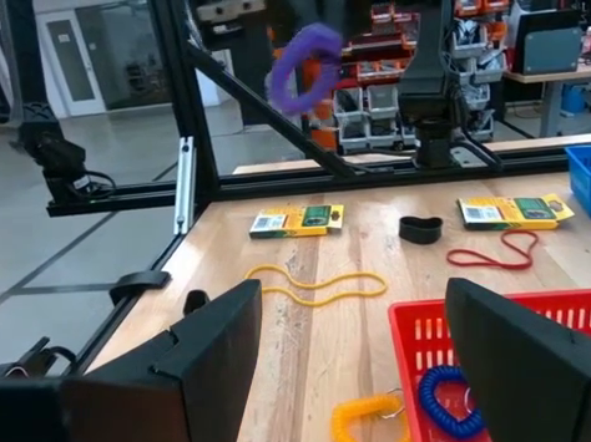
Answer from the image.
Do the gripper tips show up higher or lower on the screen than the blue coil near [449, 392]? Higher.
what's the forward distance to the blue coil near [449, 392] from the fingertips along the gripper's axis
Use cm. 11.3 cm.
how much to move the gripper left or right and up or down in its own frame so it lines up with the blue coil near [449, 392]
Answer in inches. Right 3.1 in; down 5.5 in.
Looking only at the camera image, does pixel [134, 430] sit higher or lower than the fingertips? Lower.
